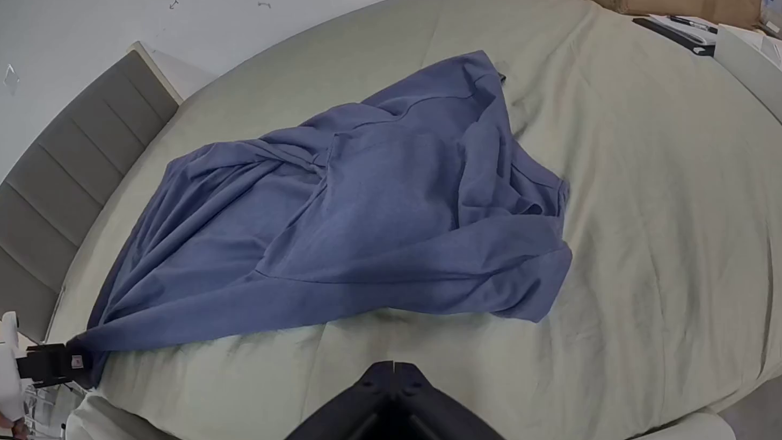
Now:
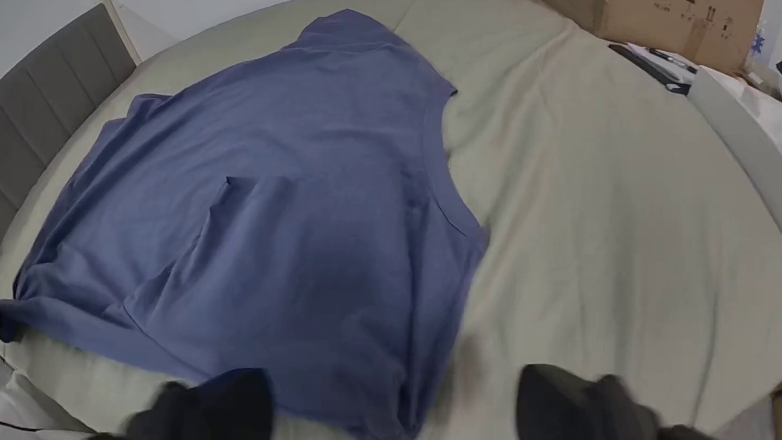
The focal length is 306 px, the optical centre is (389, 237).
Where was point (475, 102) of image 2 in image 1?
[525, 92]
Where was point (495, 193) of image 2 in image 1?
[561, 167]
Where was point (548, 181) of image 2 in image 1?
[605, 153]
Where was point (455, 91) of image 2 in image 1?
[504, 84]
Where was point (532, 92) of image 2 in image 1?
[574, 75]
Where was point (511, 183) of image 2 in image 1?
[572, 158]
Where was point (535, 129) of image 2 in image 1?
[584, 108]
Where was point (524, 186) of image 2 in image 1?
[584, 159]
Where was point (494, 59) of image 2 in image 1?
[532, 51]
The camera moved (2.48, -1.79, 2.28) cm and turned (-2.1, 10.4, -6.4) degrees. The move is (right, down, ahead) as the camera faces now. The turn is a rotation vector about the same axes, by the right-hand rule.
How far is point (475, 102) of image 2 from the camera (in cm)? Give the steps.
In image 1: (525, 92)
Lens distortion: too large to triangulate
Estimated depth: about 28.7 cm
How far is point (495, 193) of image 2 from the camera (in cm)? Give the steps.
In image 1: (561, 167)
Lens distortion: too large to triangulate
Estimated depth: about 21.8 cm
